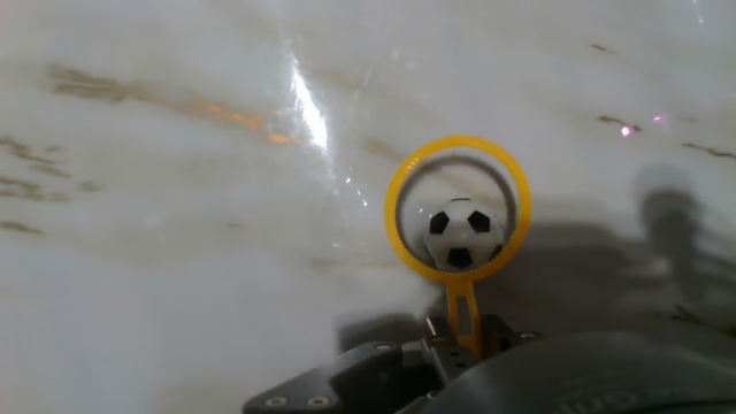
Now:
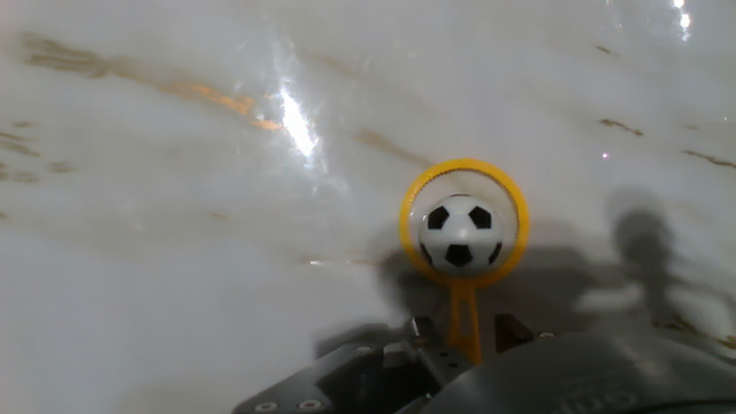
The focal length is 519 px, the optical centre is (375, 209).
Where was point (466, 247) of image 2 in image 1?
[466, 251]
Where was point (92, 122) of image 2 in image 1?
[116, 144]
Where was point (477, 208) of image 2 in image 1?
[476, 213]
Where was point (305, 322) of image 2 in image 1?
[321, 321]
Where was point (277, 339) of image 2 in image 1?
[296, 338]
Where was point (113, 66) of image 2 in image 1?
[131, 90]
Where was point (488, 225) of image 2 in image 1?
[486, 229]
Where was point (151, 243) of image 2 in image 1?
[175, 253]
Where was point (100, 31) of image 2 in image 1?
[118, 58]
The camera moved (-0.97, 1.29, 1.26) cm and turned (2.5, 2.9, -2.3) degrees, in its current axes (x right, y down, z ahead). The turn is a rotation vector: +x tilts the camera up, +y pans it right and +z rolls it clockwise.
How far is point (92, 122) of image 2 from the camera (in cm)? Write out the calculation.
Match in image 1: (116, 144)
Lens distortion: small
With the camera's turn undone = (116, 144) rotated by (-2.5, -2.9, 2.3) degrees = (86, 154)
Parallax in y = 154 - 122 = 32 px
Pixels from centre = 154 - 209 = -55 px
Depth = (focal length · move down - pixels from centre · move ahead) / parallax = (519 · 1.29 - (-55) · 1.26) / 32 = (669.51 - (-69.3)) / 32 = 738.81 / 32 = 23.1 cm
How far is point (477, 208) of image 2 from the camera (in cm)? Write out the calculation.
Match in image 1: (476, 213)
Lens distortion: small
With the camera's turn undone = (476, 213) rotated by (-2.5, -2.9, 2.3) degrees = (448, 239)
Parallax in y = 239 - 208 = 31 px
Pixels from centre = 239 - 209 = 30 px
Depth = (focal length · move down - pixels from centre · move ahead) / parallax = (519 · 1.29 - 30 · 1.26) / 31 = (669.51 - 37.8) / 31 = 631.71 / 31 = 20.4 cm
